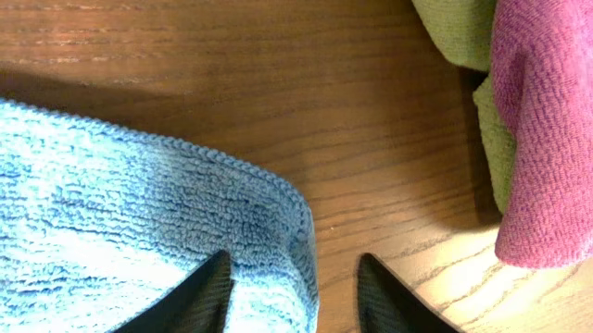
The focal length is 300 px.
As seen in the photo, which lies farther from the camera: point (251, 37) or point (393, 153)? point (393, 153)
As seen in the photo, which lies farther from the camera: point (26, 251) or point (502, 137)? point (502, 137)
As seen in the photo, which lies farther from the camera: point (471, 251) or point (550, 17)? point (471, 251)
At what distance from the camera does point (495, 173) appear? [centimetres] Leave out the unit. 16
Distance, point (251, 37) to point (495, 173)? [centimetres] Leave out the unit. 14
